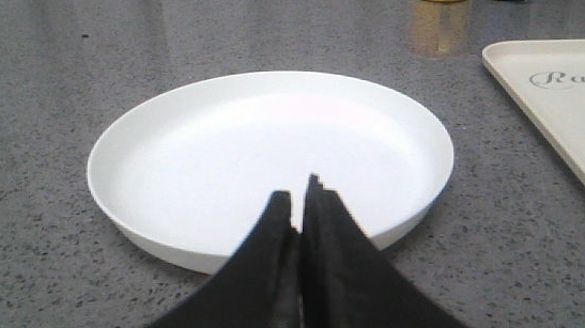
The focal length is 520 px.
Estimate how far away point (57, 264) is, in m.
0.221
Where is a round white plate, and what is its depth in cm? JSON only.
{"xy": [185, 171], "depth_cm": 28.5}
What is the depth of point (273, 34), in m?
0.512
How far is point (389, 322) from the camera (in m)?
0.068
